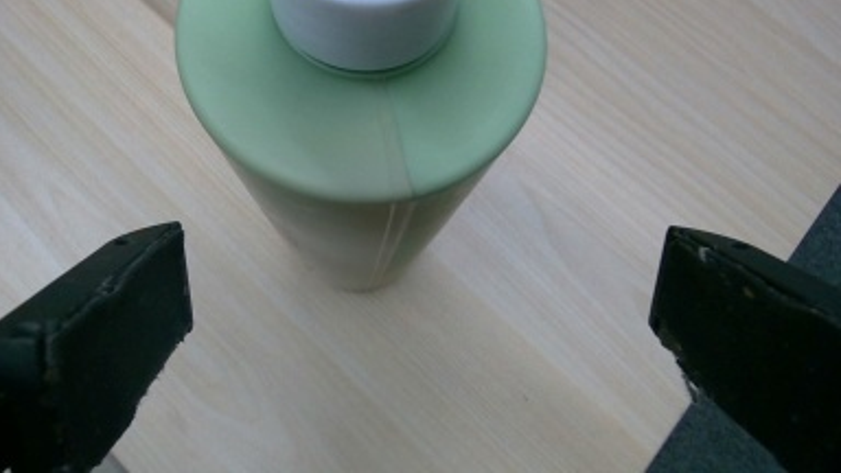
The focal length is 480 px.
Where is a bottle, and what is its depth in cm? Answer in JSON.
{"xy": [362, 51], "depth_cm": 8.6}
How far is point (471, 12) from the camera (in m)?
0.100
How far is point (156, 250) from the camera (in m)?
0.079
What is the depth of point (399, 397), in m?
0.251
